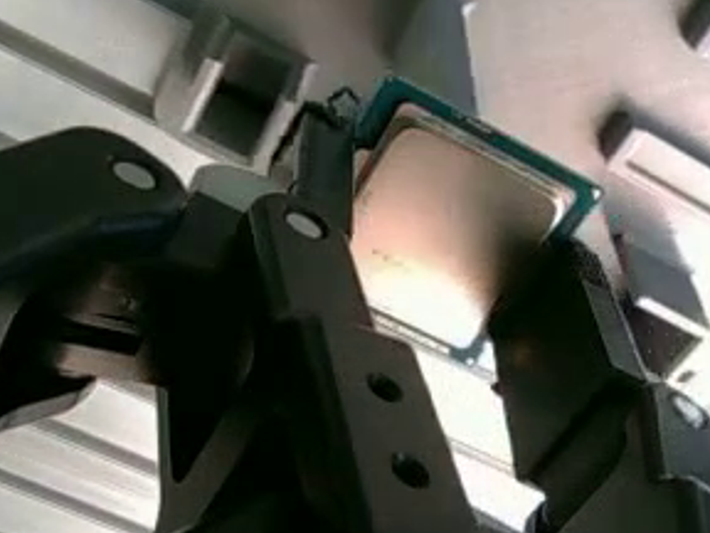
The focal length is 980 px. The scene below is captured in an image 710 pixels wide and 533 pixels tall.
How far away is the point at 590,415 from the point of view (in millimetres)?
128

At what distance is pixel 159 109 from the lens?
1.129ft

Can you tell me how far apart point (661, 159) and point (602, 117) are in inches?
0.98

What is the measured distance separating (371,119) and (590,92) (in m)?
0.21

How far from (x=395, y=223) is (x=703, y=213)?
22.5 cm

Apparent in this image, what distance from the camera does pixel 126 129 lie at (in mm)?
353

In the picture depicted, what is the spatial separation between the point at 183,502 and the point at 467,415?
321 mm

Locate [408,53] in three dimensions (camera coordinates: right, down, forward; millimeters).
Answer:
(17, -67, 310)

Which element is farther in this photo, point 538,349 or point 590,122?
point 590,122

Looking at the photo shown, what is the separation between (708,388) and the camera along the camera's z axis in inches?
15.93

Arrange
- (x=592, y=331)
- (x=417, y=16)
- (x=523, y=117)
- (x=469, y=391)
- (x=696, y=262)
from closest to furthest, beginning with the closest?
(x=592, y=331) < (x=417, y=16) < (x=523, y=117) < (x=696, y=262) < (x=469, y=391)

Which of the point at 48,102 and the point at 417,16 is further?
the point at 48,102

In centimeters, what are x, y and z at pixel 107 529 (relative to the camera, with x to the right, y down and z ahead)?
(-11.7, 12.5, 46.1)

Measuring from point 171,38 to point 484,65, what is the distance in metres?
0.11

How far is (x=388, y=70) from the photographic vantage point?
33.2cm

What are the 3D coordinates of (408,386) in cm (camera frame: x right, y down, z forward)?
(0.5, 1.1, 9.0)

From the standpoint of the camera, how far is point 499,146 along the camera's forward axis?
0.486 ft

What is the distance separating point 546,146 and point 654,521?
0.26 m

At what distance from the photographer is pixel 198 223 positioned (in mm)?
114

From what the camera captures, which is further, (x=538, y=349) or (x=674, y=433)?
(x=538, y=349)

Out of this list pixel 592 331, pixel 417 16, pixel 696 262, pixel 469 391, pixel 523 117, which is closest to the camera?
pixel 592 331

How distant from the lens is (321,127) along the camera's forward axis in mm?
145

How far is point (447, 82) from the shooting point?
259mm
